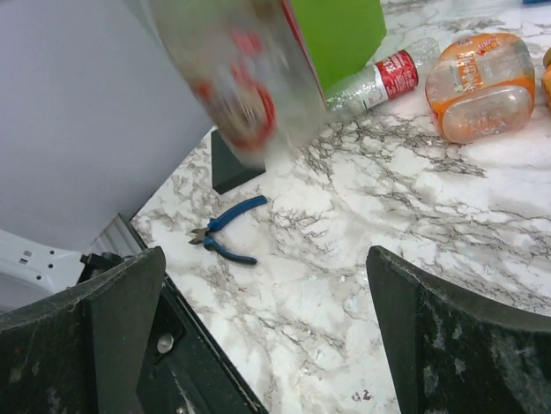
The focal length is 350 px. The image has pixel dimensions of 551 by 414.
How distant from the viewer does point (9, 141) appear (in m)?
0.61

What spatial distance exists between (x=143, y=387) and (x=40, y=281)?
21.1cm

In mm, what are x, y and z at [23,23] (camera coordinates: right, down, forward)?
(-406, -295, 555)

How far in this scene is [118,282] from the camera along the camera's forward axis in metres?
0.11

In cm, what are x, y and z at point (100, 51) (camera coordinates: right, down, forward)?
(-32.0, -28.5, 63.2)

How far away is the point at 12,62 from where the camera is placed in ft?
1.86

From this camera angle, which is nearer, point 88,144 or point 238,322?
point 238,322

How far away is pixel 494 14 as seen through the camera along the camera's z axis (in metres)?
0.54

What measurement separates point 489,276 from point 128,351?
1.189ft

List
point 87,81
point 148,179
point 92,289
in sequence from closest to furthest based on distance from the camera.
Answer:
1. point 92,289
2. point 87,81
3. point 148,179

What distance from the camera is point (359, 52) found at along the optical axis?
1.971 ft

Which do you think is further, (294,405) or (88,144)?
(88,144)

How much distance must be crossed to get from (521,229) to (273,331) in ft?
1.01

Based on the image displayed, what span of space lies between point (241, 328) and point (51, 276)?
0.835 feet

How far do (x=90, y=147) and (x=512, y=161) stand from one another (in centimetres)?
71.6

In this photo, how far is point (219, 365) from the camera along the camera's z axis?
0.46 metres

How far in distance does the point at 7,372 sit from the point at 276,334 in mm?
403

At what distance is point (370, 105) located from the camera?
535 millimetres

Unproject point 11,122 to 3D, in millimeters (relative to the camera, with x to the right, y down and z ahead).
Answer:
(-460, -147, 598)

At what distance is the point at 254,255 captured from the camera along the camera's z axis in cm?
52.7

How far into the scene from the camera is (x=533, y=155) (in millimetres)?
393

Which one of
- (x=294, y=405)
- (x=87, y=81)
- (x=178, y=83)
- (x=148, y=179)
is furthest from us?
(x=148, y=179)
